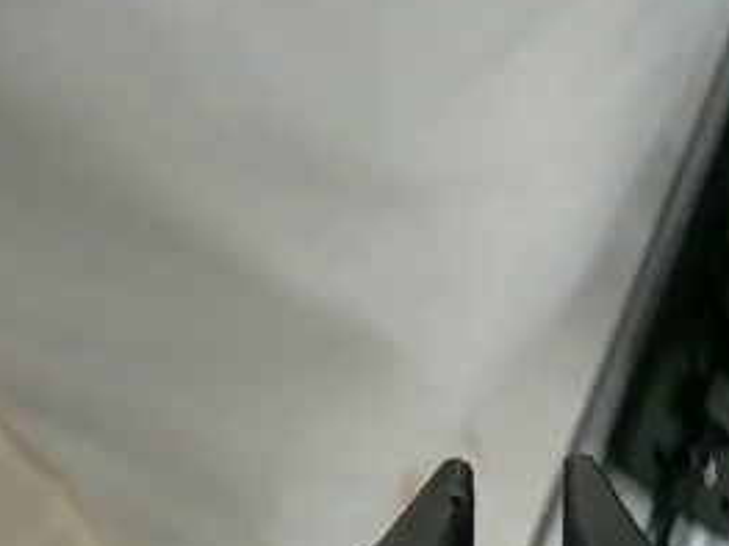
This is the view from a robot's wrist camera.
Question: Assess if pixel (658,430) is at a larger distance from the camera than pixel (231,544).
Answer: Yes

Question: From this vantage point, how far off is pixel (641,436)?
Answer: Approximately 14.7 inches

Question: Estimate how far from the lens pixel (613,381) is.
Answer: Approximately 15.1 inches

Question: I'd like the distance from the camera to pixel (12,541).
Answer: Approximately 8.6 inches

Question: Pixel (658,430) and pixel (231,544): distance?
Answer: Approximately 7.8 inches

